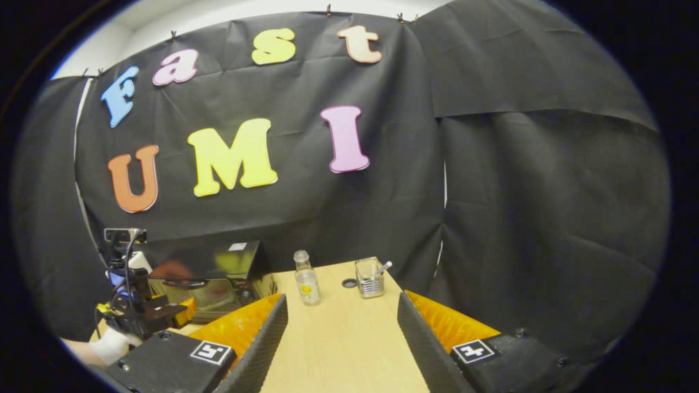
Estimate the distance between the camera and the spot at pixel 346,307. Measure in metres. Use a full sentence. The spot at pixel 346,307 appears at a camera distance of 0.530 m.
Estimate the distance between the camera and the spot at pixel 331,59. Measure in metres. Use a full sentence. The spot at pixel 331,59 appears at a camera distance of 0.784 m.
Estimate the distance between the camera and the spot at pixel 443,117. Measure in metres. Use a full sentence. The spot at pixel 443,117 appears at a camera distance of 0.863 m.
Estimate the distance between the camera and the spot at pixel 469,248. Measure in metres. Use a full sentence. The spot at pixel 469,248 appears at a camera distance of 0.810 m.
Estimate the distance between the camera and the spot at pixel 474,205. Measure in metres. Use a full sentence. The spot at pixel 474,205 appears at a camera distance of 0.781 m.
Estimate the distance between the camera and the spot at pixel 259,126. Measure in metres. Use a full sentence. The spot at pixel 259,126 appears at a camera distance of 0.758 m.
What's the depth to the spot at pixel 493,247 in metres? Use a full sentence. The scene depth at the spot at pixel 493,247 is 0.686 m.
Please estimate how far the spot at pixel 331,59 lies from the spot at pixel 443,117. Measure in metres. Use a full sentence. The spot at pixel 331,59 and the spot at pixel 443,117 sit about 0.560 m from each other.
